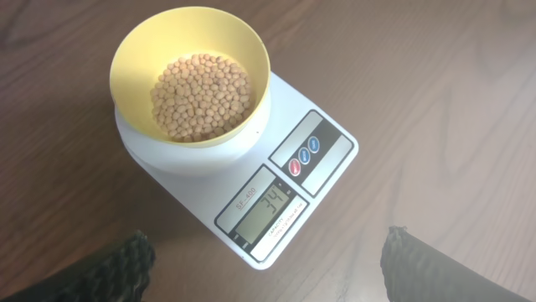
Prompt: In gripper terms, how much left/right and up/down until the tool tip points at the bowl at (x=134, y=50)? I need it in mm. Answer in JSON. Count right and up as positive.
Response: {"right_mm": -109, "up_mm": 49}

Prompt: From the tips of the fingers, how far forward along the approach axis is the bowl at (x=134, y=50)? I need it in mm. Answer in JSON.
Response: {"estimate_mm": 159}

